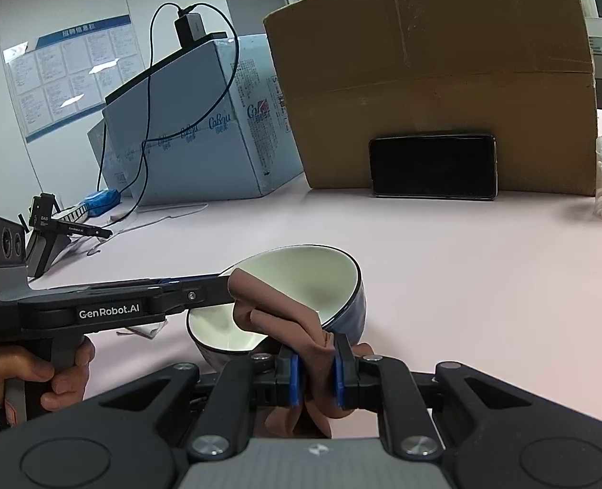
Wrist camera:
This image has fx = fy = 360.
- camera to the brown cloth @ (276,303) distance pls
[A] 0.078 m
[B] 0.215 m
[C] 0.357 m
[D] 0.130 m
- D
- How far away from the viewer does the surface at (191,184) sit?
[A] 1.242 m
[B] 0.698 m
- B
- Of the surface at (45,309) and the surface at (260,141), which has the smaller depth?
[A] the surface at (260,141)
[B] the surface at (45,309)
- B
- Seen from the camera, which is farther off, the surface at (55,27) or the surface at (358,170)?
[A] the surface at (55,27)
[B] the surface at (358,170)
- A
